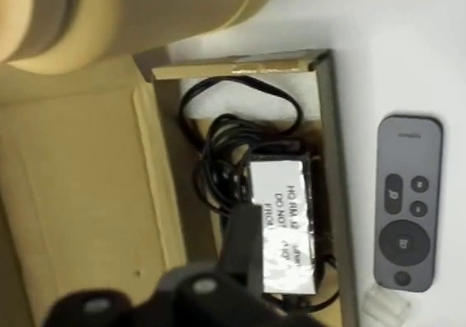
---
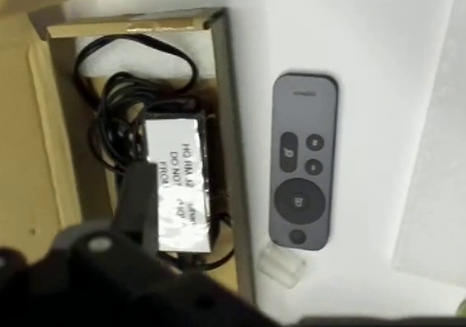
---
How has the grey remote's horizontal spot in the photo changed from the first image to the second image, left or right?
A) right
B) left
B
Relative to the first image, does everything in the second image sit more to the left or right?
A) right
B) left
B
